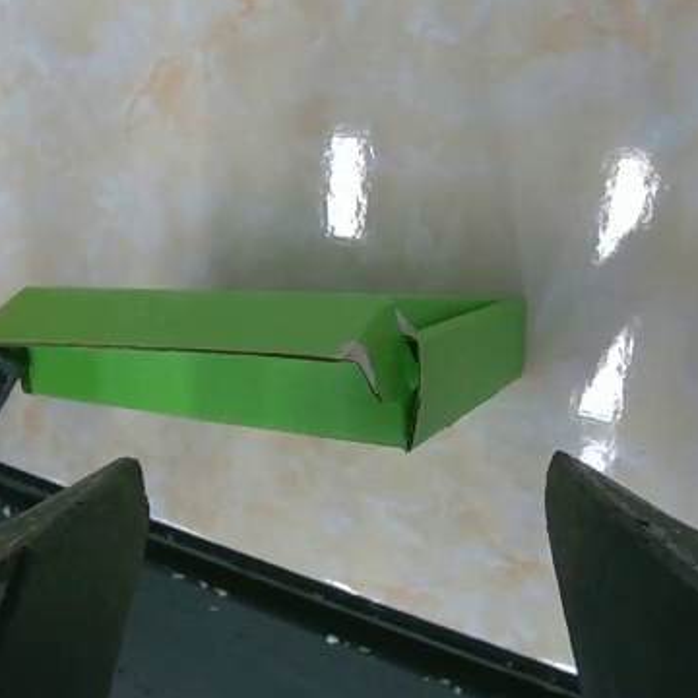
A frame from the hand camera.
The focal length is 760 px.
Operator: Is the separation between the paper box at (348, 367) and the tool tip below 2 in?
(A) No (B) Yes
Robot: B
